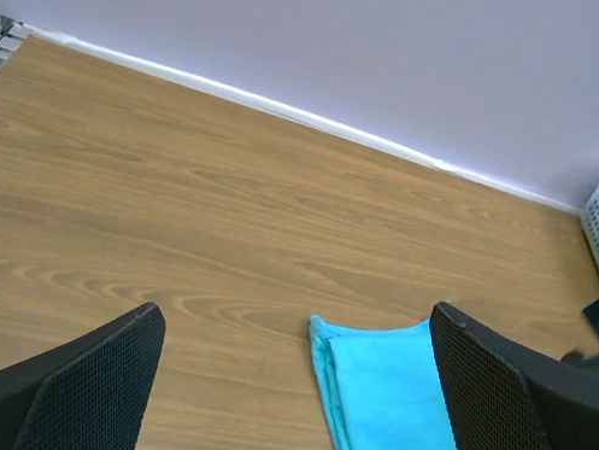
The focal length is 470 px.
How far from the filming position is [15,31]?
0.607 metres

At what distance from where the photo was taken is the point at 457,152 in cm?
71.0

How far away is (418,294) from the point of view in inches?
20.91

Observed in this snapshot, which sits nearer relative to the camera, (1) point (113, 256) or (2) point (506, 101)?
(1) point (113, 256)

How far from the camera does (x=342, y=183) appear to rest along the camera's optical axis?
1.990 ft

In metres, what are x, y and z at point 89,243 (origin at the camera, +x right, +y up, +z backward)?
(-0.194, -0.017, -0.440)

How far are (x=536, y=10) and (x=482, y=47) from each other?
0.068 meters

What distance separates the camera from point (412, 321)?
1.660 feet

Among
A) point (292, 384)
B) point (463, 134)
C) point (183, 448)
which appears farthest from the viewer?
point (463, 134)

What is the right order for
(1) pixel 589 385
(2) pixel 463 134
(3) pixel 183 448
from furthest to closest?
1. (2) pixel 463 134
2. (3) pixel 183 448
3. (1) pixel 589 385

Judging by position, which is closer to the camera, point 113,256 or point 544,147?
point 113,256

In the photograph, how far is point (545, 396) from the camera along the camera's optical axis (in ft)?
0.244

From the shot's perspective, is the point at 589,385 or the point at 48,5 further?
the point at 48,5

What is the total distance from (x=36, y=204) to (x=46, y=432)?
41.8cm

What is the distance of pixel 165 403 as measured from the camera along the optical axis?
37.3 centimetres

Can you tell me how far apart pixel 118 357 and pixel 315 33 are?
0.551 metres

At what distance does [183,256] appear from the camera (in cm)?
46.4

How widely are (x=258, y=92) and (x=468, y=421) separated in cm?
60.3

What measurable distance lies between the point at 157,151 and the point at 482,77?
0.420 meters

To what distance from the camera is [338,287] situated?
502mm

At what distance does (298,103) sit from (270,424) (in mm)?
439

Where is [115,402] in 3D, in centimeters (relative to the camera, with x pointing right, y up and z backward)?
(-4.5, -4.3, -11.3)

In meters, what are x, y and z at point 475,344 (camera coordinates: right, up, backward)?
(0.041, -0.028, -0.107)
